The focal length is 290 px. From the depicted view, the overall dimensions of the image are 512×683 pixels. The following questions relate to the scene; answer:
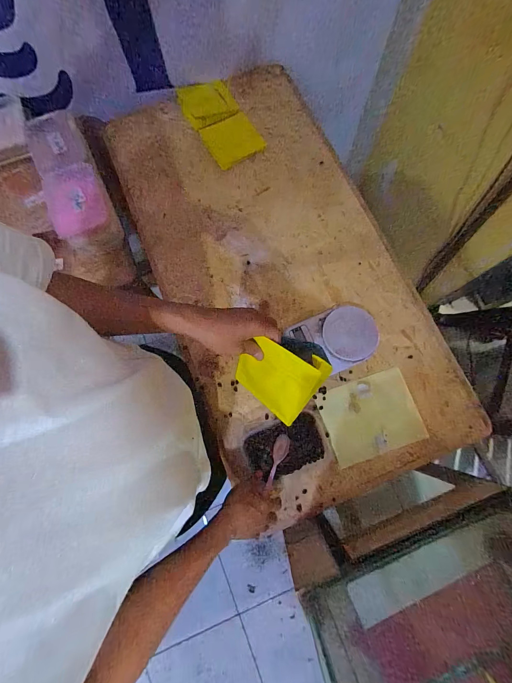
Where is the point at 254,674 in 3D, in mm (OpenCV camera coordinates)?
(-7, 1320, 1164)

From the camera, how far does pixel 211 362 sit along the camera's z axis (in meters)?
0.69

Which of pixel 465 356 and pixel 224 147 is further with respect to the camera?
pixel 465 356

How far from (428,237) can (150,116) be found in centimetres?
97.7

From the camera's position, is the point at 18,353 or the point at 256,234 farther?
the point at 256,234

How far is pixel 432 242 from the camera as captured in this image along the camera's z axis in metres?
1.05

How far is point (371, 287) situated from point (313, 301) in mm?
148

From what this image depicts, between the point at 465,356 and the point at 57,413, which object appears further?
the point at 465,356

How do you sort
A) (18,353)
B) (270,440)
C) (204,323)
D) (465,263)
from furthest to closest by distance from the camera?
(465,263) → (270,440) → (204,323) → (18,353)

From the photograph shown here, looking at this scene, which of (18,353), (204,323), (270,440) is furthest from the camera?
(270,440)

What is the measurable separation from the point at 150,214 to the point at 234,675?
1.72 meters

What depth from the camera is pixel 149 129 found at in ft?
2.69

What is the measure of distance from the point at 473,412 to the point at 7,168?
4.242 feet

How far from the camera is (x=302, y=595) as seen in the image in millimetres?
465

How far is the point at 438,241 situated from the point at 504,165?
0.27 m

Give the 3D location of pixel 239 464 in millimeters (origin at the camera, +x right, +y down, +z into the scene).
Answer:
(-36, 258, 616)

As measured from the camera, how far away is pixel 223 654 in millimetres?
1225

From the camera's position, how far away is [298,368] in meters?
0.43

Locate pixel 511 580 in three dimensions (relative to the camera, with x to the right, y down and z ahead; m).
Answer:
(0.369, 0.346, 0.424)

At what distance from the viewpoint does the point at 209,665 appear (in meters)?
1.20

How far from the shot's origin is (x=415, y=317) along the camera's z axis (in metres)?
0.70

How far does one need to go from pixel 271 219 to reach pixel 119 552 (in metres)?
0.74

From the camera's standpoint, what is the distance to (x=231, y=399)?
2.185 feet
